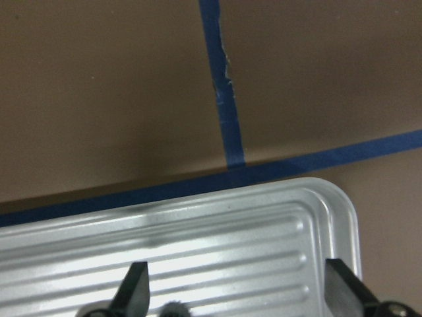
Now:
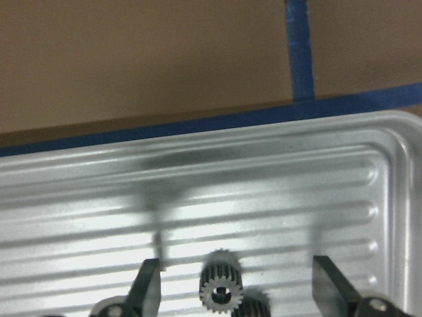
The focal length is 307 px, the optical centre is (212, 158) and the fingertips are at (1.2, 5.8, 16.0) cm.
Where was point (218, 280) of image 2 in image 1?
out of view
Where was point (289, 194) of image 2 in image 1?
[230, 248]
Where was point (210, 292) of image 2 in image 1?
out of view
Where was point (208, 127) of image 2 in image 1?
[160, 195]
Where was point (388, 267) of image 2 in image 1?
[321, 308]
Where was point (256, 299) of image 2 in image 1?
out of view
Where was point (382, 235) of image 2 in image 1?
[313, 279]
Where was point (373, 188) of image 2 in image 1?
[301, 239]
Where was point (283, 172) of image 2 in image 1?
[224, 229]
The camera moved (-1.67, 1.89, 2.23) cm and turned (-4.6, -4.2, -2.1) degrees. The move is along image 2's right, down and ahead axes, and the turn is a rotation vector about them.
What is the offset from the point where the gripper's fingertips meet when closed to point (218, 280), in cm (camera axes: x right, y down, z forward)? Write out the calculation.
Match in image 1: out of view, so can't triangulate
Estimated depth ≈ 14.4 cm
Right of the camera = (x - centre x) * depth / focal length = (218 - 212) * 14.4 / 307 = 0.3 cm
Down from the camera = (y - centre y) * depth / focal length = (280 - 158) * 14.4 / 307 = 5.7 cm
Offset = (right, down, depth) - fingertips = (0.3, 5.7, 14.4) - (1.2, 5.8, 16.0) = (-0.9, -0.1, -1.6) cm
Between the fingers? yes
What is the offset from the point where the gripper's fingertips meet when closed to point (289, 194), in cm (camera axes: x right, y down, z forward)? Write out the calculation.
Match in image 1: (230, 248)
Lens distortion: small
With the camera's turn undone = (230, 248) rotated by (4.6, 4.2, 2.1) degrees = (249, 223)
Shift in x = 249 - 289 = -40 px
Pixels from centre = 249 - 212 = 37 px
Depth = (focal length * move right - pixels from centre * move ahead) / shift = (307 * (-1.67) - 37 * 2.23) / (-40) = (-512.69 - 82.51) / (-40) = -595.2 / (-40) = 14.9 cm
Right of the camera = (x - centre x) * depth / focal length = (289 - 212) * 14.9 / 307 = 3.7 cm
Down from the camera = (y - centre y) * depth / focal length = (194 - 158) * 14.9 / 307 = 1.7 cm
Offset = (right, down, depth) - fingertips = (3.7, 1.7, 14.9) - (1.2, 5.8, 16.0) = (2.5, -4.1, -1.1) cm
Between the fingers? no
